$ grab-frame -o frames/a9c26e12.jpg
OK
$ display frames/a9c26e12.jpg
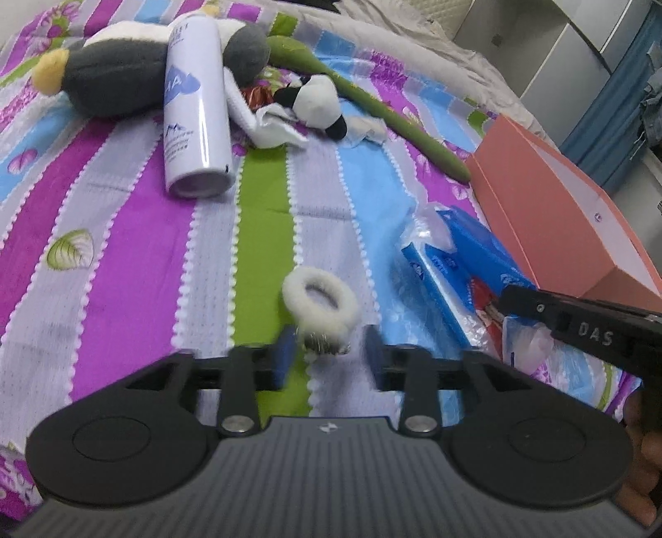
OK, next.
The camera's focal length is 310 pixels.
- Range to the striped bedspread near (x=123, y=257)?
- 181 millimeters
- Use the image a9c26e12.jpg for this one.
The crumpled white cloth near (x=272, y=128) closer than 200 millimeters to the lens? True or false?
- false
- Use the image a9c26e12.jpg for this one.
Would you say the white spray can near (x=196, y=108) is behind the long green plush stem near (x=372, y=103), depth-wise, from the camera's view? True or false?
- false
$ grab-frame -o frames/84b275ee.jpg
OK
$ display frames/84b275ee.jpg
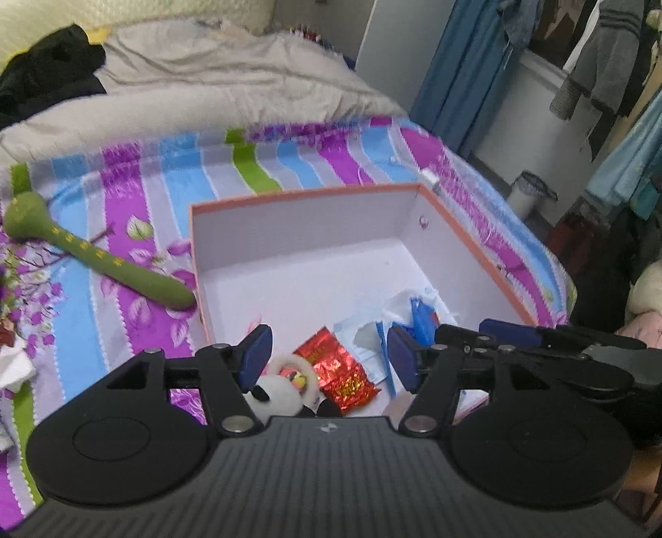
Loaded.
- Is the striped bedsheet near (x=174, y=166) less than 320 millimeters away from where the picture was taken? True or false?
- false
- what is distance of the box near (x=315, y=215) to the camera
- 416 millimeters
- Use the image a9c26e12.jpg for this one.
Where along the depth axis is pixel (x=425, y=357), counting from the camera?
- 95 millimeters
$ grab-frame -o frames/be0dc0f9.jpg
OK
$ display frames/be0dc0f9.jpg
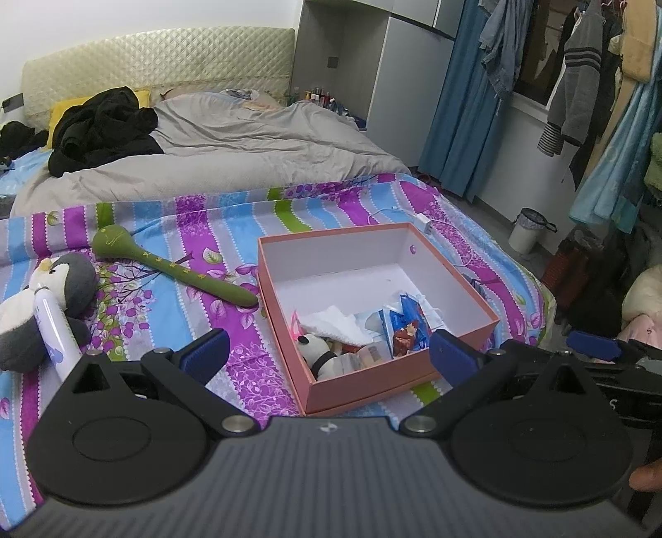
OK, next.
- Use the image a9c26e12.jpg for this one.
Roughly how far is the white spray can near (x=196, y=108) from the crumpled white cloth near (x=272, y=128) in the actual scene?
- 91 millimeters
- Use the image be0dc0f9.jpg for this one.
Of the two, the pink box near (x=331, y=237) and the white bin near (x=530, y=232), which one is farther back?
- the white bin
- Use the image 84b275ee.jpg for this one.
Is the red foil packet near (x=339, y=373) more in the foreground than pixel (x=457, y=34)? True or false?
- true
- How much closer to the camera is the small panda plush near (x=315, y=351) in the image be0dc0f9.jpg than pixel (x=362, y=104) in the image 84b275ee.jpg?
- 336 millimeters
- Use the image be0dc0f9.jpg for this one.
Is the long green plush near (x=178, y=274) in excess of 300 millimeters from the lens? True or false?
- true
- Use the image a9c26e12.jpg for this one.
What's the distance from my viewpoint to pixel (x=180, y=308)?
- 178 millimeters
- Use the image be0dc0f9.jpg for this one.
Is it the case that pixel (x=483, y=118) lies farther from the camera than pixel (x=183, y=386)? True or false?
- true
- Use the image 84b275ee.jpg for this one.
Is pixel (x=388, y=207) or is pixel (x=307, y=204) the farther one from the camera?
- pixel (x=388, y=207)
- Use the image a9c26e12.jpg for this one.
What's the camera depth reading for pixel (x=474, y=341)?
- 200 millimeters
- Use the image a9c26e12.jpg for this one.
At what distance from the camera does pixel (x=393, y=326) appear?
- 226 millimeters
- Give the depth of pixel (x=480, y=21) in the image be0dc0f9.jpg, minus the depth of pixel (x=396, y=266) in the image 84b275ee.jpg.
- 1158 millimeters
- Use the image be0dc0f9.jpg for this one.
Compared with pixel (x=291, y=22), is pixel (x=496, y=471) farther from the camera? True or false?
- false
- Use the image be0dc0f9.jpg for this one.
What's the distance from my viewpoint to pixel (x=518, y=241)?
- 1959 millimeters
